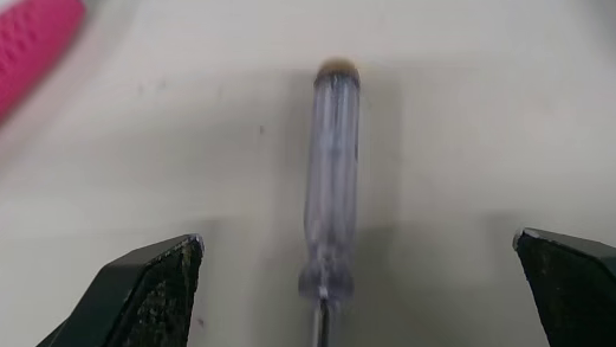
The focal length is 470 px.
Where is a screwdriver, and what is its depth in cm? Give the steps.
Position in the image: (325, 281)
Endpoints: (302, 271), (350, 273)
Size in the image = √((350 - 302)² + (273 - 271)²) = 48 px
Actual size ≈ 1.1 cm
Distance = focal length × actual size / size in the image = 470 × 1.1 / 48 = 10.8 cm
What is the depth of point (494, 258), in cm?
11.0
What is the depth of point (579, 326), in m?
0.078
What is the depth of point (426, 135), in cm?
12.6
